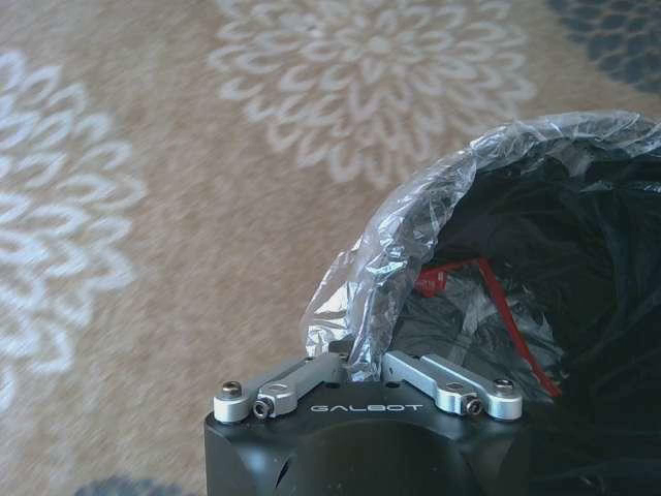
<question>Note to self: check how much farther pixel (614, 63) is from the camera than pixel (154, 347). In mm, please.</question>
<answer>Roughly 193 mm.</answer>
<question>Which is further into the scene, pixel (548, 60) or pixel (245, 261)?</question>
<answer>Pixel (548, 60).</answer>
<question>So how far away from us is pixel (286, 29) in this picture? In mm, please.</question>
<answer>Roughly 550 mm.</answer>
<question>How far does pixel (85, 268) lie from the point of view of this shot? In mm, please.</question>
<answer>Roughly 425 mm.</answer>
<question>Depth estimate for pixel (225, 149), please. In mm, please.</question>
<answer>Roughly 486 mm.</answer>
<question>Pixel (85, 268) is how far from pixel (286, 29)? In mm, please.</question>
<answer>Roughly 396 mm.</answer>
